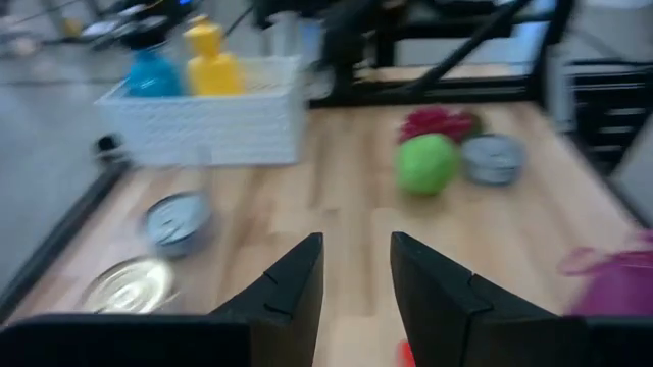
* **the green apple located at [427, 156] grip opening:** 76 millimetres
